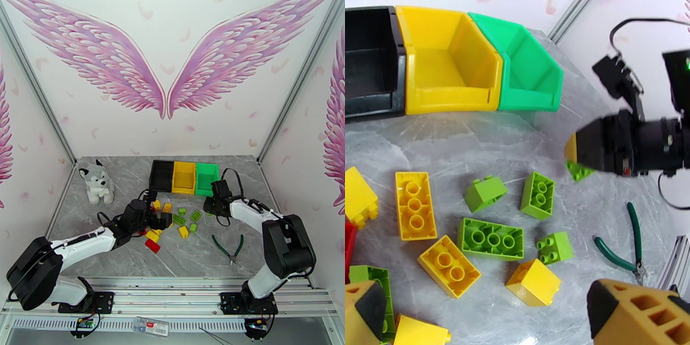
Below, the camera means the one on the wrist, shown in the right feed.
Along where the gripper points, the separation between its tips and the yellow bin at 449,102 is 21.2 cm.
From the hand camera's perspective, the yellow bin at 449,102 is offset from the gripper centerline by 4.1 cm up.
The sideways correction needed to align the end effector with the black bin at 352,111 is 13.8 cm to the left.
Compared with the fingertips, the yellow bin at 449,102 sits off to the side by 4.6 cm to the left.
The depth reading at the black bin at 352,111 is 20.4 cm.
